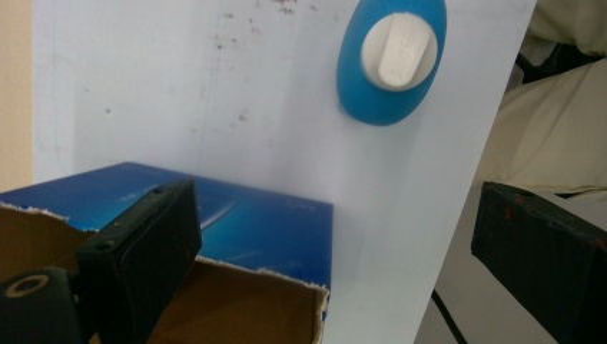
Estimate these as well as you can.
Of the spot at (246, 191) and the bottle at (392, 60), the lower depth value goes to the bottle at (392, 60).
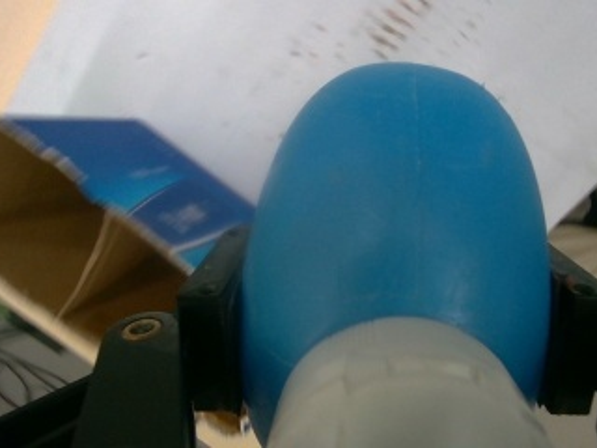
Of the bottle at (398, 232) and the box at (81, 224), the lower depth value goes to the bottle.
